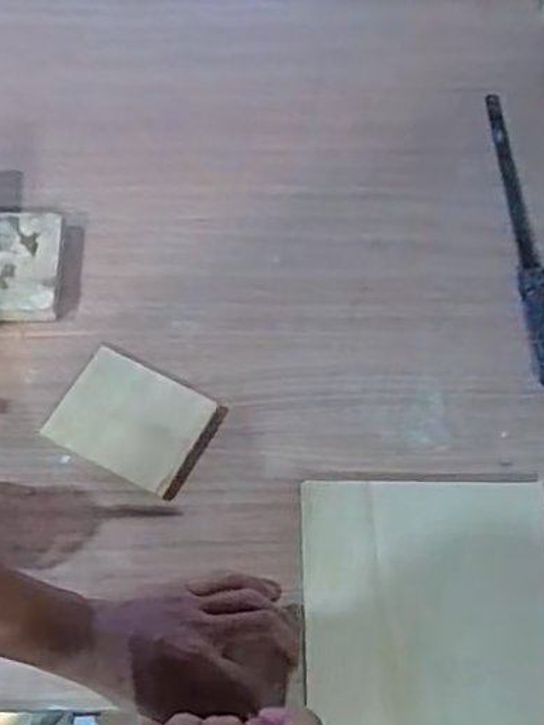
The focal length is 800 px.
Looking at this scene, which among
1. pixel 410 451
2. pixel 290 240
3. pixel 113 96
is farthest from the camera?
pixel 113 96

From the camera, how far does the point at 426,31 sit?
812 mm

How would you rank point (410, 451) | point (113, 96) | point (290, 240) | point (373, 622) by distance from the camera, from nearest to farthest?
1. point (373, 622)
2. point (410, 451)
3. point (290, 240)
4. point (113, 96)

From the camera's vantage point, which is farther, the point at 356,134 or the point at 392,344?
the point at 356,134

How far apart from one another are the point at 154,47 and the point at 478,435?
0.482 m

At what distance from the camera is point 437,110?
76.4cm

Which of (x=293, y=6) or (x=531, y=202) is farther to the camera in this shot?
(x=293, y=6)

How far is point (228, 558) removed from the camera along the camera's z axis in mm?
565

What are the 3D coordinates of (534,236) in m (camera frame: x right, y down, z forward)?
(0.217, -0.101, 0.699)

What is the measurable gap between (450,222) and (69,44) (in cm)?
39.9

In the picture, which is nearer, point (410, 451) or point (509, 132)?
point (410, 451)

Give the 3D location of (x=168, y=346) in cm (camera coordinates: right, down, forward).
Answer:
(-8.3, -1.1, 64.0)

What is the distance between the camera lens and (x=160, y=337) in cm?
64.6

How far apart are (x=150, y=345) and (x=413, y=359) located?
21.0 cm

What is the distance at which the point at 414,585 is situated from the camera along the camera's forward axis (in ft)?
1.811

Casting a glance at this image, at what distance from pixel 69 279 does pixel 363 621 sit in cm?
35.6

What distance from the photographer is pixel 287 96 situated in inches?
30.20

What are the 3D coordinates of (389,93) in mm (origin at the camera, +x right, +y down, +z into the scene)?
(105, -240, 772)

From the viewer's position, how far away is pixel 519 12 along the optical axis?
837 mm

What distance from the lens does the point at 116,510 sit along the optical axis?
57.4 cm

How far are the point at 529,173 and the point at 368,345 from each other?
22.3cm

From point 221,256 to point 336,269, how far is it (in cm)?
9.7

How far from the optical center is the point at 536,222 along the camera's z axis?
2.325 ft
